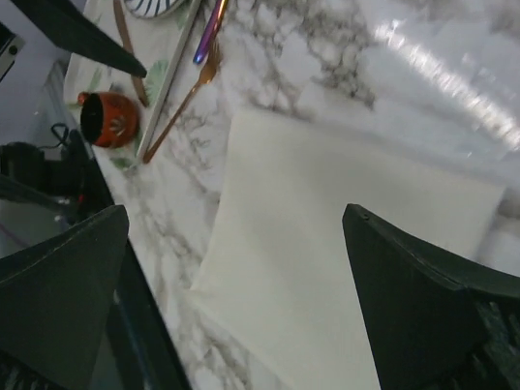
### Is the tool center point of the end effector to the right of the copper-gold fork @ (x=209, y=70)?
yes

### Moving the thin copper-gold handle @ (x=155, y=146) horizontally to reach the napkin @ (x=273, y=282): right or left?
right

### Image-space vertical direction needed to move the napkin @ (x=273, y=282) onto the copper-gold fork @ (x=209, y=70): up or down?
up

